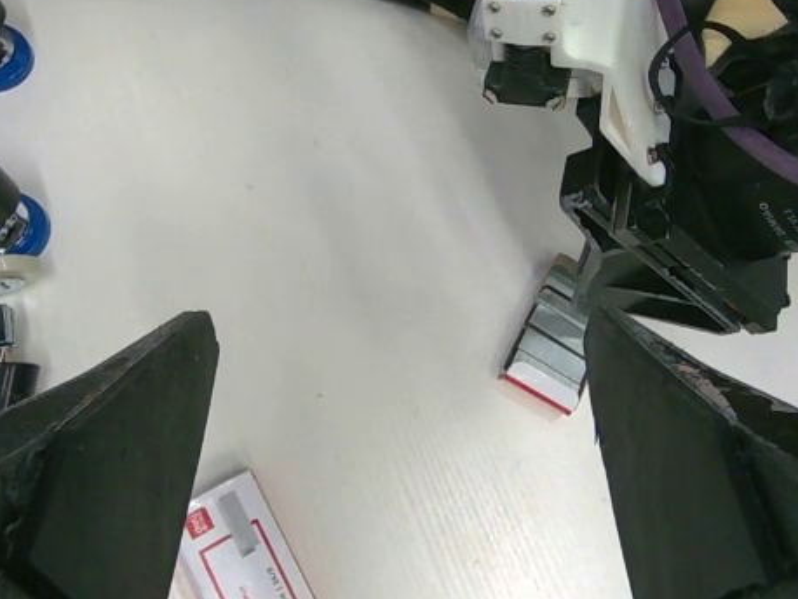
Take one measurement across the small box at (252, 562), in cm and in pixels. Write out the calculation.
Actual span ≈ 3.8 cm
Endpoints: (199, 589), (286, 546)
Apparent span = √((286 − 199)² + (589 − 546)²) = 97 px
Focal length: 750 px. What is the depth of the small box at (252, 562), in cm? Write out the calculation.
Distance from the camera = focal length × actual span ÷ apparent span = 750 × 3.8 ÷ 97 = 29.4 cm
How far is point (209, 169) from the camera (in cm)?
37.9
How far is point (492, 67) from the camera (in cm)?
21.6
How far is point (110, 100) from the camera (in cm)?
38.0
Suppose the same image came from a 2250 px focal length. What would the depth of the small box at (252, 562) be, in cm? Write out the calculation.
Distance from the camera = focal length × actual span ÷ apparent span = 2250 × 3.8 ÷ 97 = 88.1 cm
